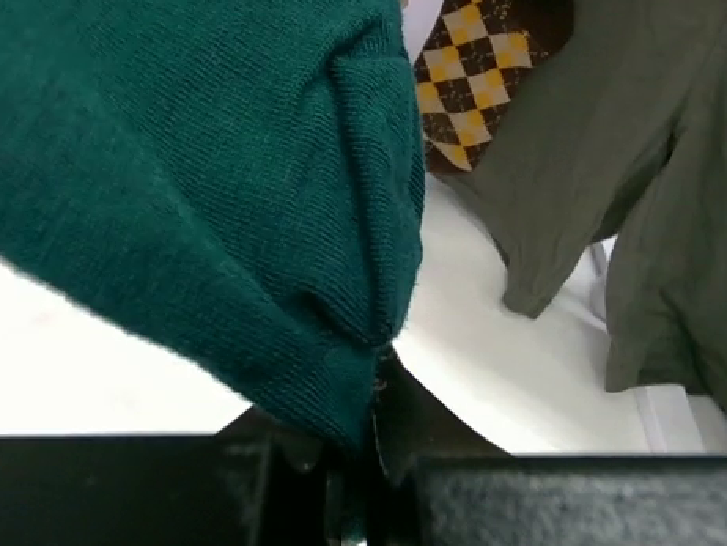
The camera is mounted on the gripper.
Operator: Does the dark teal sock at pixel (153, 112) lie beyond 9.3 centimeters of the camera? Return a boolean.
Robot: false
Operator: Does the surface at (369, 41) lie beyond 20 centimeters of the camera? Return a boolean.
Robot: false
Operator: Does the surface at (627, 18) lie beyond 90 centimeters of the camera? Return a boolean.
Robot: false
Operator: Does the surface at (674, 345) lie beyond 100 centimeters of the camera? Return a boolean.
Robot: false
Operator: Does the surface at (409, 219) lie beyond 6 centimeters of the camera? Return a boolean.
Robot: true
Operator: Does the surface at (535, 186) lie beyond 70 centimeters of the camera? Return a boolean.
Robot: false
